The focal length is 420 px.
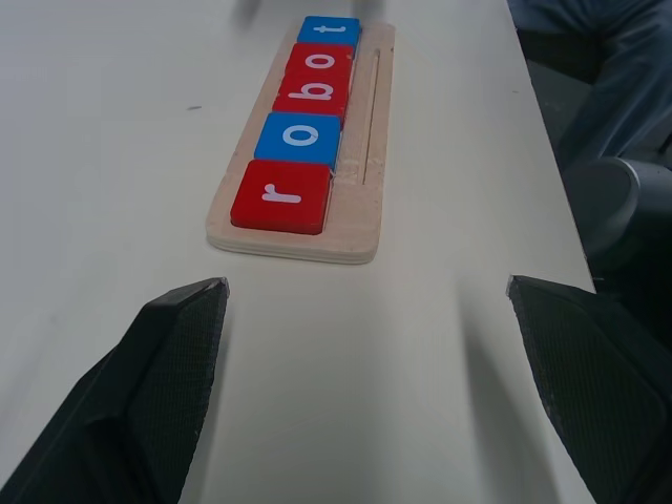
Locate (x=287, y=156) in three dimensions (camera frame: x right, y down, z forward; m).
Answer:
(-0.017, -0.035, 0.146)

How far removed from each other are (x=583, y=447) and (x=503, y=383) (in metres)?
0.042

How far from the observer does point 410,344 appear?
123 millimetres

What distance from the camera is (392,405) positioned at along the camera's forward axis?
0.368 feet

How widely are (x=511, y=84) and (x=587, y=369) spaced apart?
188 millimetres

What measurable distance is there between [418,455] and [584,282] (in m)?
0.082

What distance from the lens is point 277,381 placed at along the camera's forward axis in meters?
0.115

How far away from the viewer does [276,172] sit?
0.141m

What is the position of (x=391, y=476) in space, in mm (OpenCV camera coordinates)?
(14, 55, 101)

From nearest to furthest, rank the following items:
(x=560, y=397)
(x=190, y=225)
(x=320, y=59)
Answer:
(x=560, y=397)
(x=190, y=225)
(x=320, y=59)

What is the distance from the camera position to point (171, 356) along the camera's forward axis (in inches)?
2.76

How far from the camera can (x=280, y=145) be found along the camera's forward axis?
15.1cm

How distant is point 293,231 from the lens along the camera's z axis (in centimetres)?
13.1

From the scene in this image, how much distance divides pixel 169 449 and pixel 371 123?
14.1cm

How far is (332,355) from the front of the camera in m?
0.121

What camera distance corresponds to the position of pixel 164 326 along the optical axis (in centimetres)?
7.1

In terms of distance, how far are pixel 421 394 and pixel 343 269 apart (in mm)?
47

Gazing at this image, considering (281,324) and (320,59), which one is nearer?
(281,324)

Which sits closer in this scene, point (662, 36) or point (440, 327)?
point (440, 327)

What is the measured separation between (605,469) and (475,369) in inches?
2.01

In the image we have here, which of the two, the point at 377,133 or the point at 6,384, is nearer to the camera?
the point at 6,384

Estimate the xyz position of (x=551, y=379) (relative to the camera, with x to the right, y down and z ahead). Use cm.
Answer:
(4.4, 2.6, 8.3)

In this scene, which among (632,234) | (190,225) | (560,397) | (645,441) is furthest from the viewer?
(632,234)
